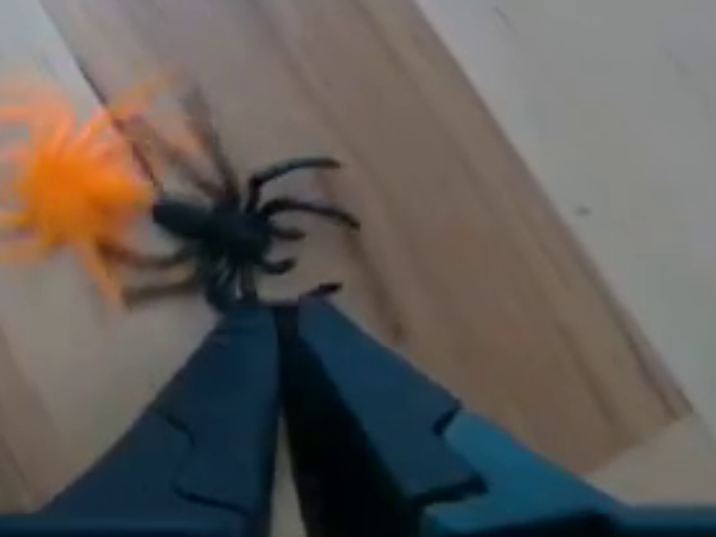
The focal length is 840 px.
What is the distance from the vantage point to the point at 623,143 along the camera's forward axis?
10.6 centimetres

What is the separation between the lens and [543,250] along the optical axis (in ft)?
0.346

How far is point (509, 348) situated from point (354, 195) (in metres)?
0.026

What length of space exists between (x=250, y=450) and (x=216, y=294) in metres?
0.039

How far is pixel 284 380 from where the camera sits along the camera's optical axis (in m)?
0.095

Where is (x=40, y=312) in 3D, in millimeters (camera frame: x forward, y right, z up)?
(104, -41, -6)

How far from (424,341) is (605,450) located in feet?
0.078

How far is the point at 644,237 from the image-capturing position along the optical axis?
0.106m

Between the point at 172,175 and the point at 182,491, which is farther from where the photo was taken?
the point at 172,175

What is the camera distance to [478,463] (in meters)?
0.069

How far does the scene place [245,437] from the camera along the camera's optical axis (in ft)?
0.230

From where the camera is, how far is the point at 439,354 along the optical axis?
10.5 cm

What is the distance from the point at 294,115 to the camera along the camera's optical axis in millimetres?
105

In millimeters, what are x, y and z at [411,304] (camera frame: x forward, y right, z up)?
(105, 6, -4)

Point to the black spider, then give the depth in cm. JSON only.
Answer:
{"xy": [234, 232], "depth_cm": 10.3}

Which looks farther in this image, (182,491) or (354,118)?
(354,118)
